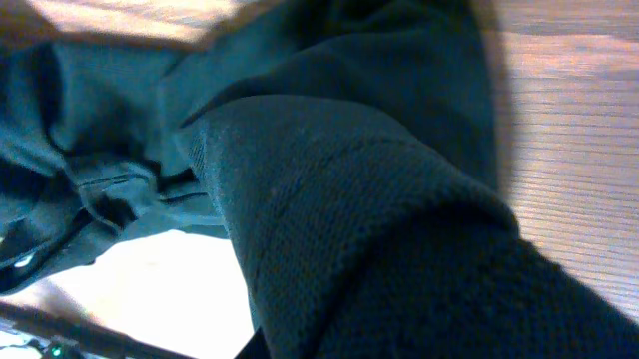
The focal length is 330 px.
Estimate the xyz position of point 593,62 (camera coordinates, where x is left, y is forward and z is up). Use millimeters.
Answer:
(-111, 128, 46)

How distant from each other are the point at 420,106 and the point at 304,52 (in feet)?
0.19

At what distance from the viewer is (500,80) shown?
141 mm

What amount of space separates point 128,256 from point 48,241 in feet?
0.39

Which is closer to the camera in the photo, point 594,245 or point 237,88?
point 237,88

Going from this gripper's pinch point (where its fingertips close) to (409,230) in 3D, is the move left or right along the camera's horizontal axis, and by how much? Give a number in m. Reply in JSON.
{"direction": "right", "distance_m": 0.017}

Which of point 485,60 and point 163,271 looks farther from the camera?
point 163,271

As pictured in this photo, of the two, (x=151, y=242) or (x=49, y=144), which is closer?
(x=49, y=144)

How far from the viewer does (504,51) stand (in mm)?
135

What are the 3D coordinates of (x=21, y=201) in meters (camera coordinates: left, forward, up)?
(0.178, 0.194, -0.014)

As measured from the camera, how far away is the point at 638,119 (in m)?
0.14

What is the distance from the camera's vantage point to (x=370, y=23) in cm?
14.0

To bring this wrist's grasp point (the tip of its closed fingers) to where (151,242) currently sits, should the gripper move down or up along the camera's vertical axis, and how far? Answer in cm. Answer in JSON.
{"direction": "down", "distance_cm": 2.4}

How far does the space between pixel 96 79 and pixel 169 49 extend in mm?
49

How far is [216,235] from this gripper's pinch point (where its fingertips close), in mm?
170

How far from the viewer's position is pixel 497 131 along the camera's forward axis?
15.4 cm

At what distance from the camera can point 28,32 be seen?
0.20 metres

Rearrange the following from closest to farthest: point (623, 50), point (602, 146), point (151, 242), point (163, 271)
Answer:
point (623, 50), point (602, 146), point (151, 242), point (163, 271)

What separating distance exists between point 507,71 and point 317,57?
82 millimetres

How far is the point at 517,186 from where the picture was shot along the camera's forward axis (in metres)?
0.17

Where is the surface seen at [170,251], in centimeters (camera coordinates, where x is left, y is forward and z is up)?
(13.2, 29.1, -6.7)

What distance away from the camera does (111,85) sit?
0.19 m

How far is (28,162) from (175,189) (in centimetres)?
8.8

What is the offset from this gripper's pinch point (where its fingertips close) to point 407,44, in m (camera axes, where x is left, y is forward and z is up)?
(-0.039, 0.042, 0.091)

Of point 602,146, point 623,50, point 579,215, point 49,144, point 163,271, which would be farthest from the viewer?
point 163,271

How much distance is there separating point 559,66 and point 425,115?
0.06 meters

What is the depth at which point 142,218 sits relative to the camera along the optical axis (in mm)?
217
